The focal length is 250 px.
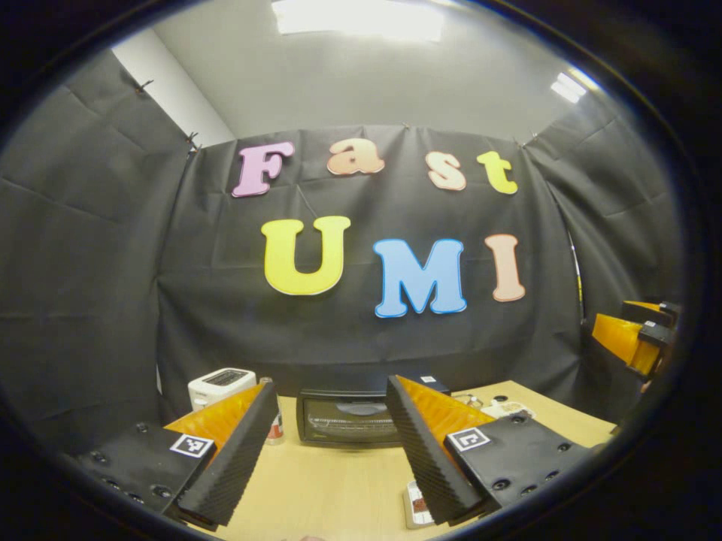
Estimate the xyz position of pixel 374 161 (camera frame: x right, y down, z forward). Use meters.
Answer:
(0.086, -0.603, 1.063)

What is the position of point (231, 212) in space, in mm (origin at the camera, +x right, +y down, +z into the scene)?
(-573, -306, 939)

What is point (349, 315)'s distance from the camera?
2.865ft

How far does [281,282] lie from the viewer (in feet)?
2.854

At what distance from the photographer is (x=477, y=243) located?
3.196ft

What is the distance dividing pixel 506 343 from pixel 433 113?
2.306m

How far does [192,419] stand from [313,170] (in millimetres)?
1148

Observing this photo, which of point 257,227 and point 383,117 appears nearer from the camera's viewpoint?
point 257,227

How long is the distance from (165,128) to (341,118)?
166.8 cm

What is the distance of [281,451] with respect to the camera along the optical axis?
0.424 metres

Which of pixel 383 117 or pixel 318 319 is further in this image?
pixel 383 117

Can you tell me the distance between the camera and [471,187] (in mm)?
1051

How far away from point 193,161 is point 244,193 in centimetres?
47.7

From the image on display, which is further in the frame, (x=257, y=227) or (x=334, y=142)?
(x=334, y=142)

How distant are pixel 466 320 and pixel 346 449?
69.0 cm

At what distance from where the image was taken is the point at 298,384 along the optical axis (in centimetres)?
79.8

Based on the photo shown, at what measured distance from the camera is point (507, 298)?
91.4 cm

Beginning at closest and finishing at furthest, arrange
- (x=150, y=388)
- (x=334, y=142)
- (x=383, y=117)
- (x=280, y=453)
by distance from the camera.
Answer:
(x=280, y=453), (x=150, y=388), (x=334, y=142), (x=383, y=117)

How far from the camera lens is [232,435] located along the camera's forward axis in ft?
0.225

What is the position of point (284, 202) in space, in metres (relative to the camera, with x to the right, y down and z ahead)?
(-0.325, -0.342, 0.973)

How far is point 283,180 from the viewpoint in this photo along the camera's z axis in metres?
1.008

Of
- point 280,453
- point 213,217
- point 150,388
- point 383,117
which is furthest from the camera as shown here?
point 383,117

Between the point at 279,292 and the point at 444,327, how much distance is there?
65.7 cm
